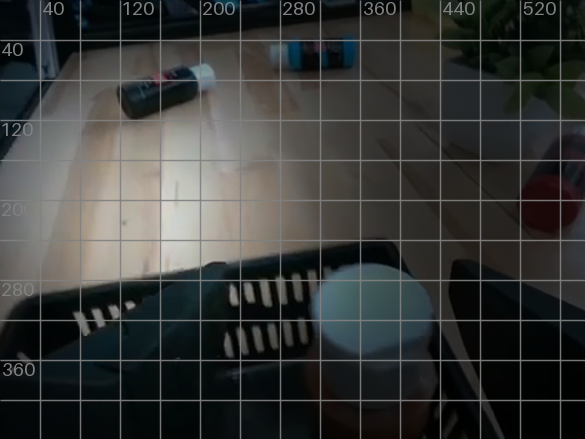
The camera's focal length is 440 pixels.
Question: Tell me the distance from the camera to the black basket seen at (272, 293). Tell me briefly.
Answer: 192 millimeters, roughly.

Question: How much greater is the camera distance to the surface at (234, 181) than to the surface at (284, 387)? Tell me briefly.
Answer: Just about 142 millimeters.

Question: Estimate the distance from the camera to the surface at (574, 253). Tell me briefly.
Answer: Roughly 245 millimeters from the viewpoint.

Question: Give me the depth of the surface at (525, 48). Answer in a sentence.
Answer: It's about 271 millimeters away.

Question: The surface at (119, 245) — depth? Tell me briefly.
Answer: About 285 millimeters.

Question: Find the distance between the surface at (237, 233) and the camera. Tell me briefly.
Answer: 286 millimeters.

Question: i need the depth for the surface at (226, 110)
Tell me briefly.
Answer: Roughly 441 millimeters from the viewpoint.

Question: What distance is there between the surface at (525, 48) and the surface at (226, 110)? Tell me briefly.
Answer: ~274 millimeters

